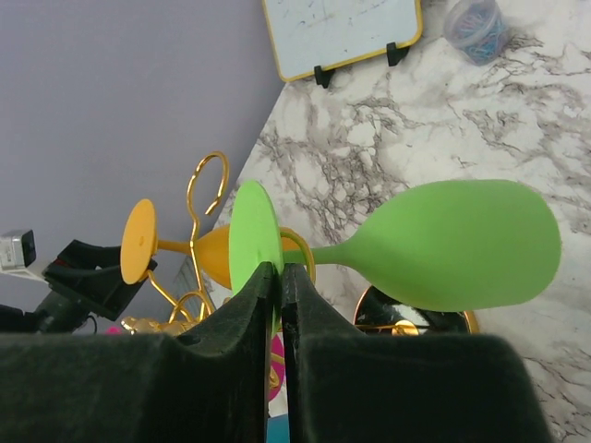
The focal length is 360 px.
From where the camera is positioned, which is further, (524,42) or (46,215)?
(46,215)

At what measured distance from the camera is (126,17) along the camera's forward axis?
58.8 cm

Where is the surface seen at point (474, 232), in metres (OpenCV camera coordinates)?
(0.080, 0.004, 0.163)

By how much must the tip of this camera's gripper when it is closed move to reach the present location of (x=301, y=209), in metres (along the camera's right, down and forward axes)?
(0.014, -0.041, 0.482)

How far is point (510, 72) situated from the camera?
0.414m

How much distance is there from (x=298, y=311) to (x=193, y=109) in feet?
2.313

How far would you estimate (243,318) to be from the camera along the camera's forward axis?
0.286 feet

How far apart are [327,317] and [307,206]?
535 millimetres

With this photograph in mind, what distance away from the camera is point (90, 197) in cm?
70.7

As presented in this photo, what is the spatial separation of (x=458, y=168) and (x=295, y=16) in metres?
0.394

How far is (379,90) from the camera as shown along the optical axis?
55.2 cm

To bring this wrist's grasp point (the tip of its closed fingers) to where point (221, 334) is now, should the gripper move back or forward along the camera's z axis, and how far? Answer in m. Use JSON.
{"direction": "back", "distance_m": 0.073}

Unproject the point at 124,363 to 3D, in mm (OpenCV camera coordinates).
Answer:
(-16, 13, 32)

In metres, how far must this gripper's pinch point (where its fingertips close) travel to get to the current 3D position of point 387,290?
0.064

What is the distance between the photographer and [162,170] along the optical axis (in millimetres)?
751

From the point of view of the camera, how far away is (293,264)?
13.9 cm

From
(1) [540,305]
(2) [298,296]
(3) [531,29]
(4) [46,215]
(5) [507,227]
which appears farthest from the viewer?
(4) [46,215]

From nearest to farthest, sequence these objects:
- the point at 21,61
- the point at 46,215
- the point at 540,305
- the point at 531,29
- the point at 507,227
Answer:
the point at 507,227
the point at 540,305
the point at 531,29
the point at 21,61
the point at 46,215

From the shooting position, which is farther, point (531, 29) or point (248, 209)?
point (531, 29)

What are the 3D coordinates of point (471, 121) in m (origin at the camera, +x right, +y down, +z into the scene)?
(0.211, -0.123, 0.436)

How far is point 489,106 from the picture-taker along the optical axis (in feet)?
1.388

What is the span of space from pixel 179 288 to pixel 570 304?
79.3 centimetres

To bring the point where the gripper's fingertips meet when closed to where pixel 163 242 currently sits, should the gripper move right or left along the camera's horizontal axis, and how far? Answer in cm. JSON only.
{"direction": "left", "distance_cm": 11.6}

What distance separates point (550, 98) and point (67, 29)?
67.0cm

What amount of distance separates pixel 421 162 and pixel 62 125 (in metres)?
0.593

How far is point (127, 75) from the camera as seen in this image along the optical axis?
0.630 m

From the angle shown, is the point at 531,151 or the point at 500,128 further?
the point at 500,128
